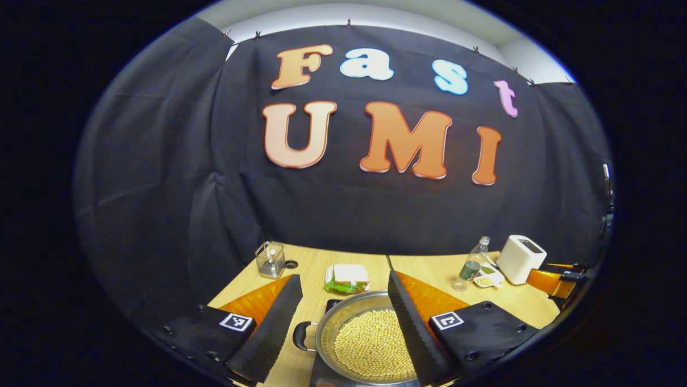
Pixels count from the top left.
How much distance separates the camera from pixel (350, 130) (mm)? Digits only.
641

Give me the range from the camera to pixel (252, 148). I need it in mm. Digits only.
726

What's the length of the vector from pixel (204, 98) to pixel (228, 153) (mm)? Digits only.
346

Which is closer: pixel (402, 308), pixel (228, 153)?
pixel (402, 308)

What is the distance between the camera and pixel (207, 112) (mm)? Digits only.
565

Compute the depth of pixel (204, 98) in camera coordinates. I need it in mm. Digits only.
531

